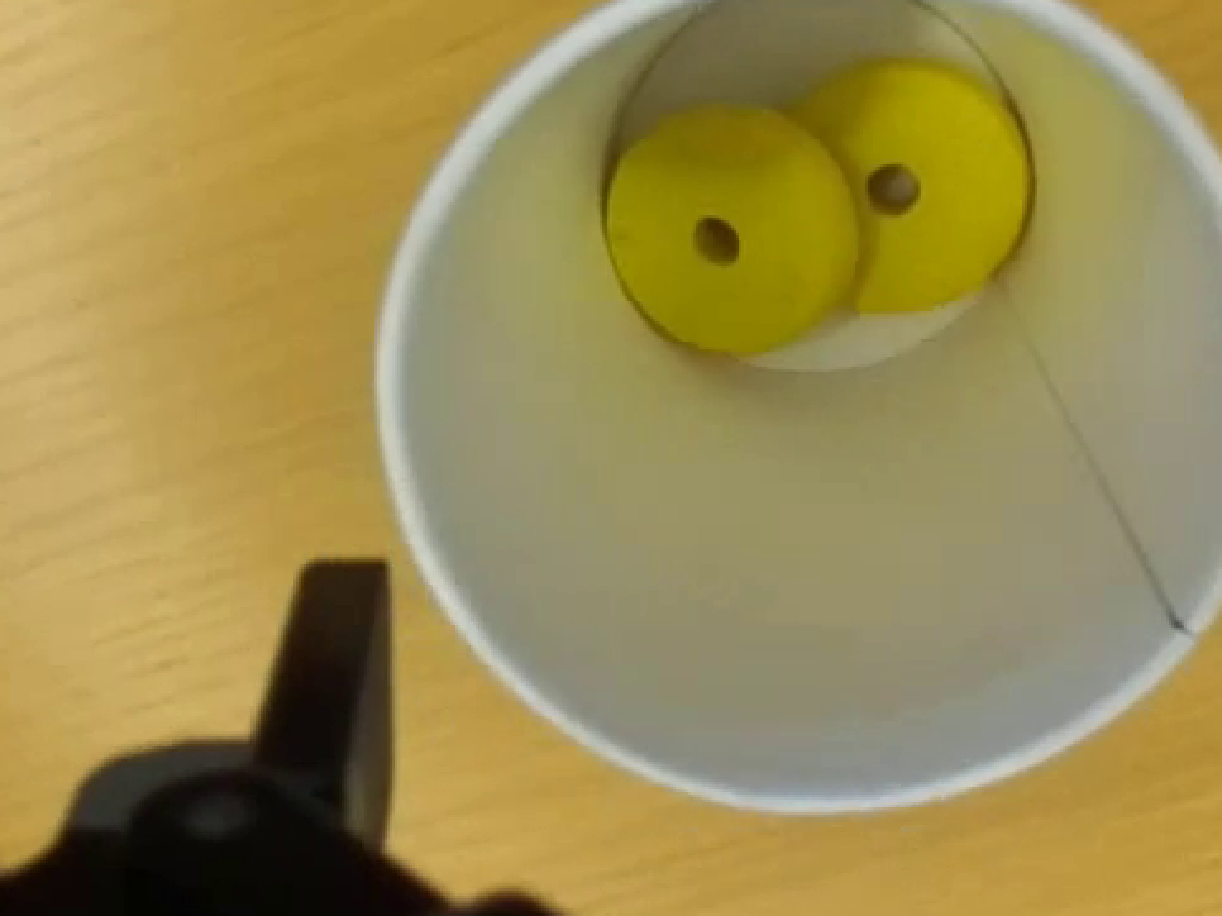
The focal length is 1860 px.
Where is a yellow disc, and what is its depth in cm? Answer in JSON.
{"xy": [732, 239], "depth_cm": 27.7}
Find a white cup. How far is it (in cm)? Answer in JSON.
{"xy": [846, 560], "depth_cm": 23.8}
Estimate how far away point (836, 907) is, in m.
0.325
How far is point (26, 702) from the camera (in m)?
0.336
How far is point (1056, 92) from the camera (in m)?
0.256
